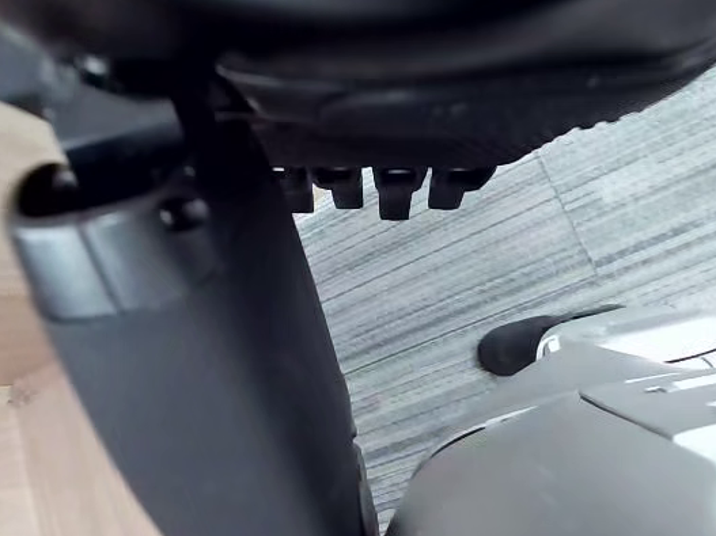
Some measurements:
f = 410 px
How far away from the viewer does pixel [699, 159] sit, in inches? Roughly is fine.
Approx. 20 inches
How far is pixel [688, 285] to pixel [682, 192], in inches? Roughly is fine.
Approx. 5 inches
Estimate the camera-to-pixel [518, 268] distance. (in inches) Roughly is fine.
Approx. 22 inches
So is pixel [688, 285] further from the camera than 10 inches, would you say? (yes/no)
Yes
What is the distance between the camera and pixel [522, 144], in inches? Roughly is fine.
Approx. 3 inches
